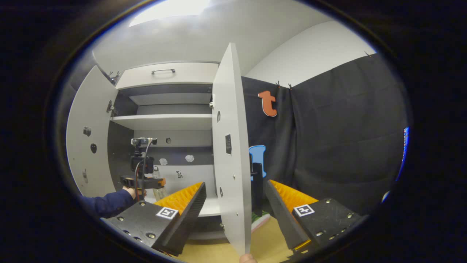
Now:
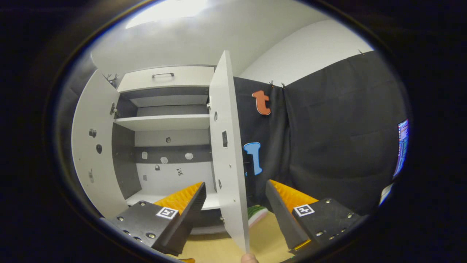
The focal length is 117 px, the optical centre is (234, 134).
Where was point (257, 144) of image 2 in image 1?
[262, 147]
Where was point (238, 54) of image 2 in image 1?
[243, 54]
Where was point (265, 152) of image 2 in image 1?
[270, 155]
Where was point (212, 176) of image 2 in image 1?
[213, 181]
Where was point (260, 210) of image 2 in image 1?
[262, 216]
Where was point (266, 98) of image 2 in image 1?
[272, 99]
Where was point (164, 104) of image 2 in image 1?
[165, 102]
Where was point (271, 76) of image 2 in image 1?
[276, 77]
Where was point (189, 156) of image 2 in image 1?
[190, 159]
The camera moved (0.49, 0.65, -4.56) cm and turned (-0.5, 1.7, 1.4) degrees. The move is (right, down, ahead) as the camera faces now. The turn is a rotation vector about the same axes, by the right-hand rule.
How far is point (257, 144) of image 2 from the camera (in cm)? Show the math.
Same point in image 1: (262, 147)
Lens distortion: small
Without the rotation = (262, 147) rotated by (0.5, -1.7, -1.4) degrees = (259, 145)
Shift in x = 259 − 257 = 2 px, too small to triangulate
Depth ≈ 98.4 cm
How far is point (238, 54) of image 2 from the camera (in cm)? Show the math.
Same point in image 1: (243, 54)
Lens distortion: too large to triangulate
Depth ≈ 177.2 cm
